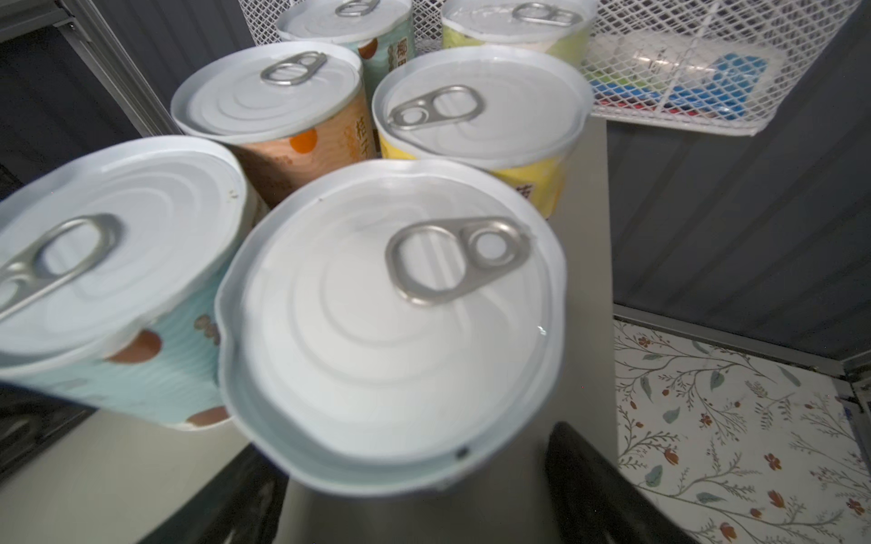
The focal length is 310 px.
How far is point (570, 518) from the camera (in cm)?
8.6
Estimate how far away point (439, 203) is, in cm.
8.3
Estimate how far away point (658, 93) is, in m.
0.195
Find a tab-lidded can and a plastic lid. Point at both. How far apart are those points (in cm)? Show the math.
Tab-lidded can: pixel (488, 106), depth ≈ 10.6 cm
Plastic lid: pixel (228, 106), depth ≈ 11.8 cm
Offset in the image plane ≈ 9.8 cm
Depth offset = 11.8 - 10.6 = 1.2 cm
Total distance = √(offset in the image plane² + depth offset²) = √(9.8² + 1.2²) = 9.9 cm
